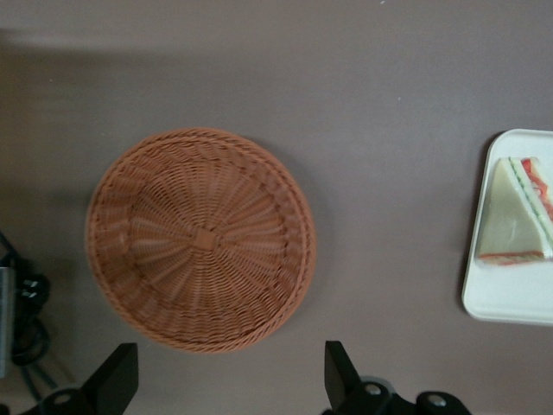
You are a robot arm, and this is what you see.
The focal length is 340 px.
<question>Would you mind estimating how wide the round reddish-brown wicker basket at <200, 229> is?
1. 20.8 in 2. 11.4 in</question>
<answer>2.</answer>
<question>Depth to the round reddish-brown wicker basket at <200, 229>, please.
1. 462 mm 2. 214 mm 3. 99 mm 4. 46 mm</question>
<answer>1.</answer>
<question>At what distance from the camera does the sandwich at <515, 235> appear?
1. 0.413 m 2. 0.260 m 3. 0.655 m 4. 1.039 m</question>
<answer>1.</answer>
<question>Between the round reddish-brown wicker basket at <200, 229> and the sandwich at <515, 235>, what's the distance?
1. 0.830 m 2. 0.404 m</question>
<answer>2.</answer>
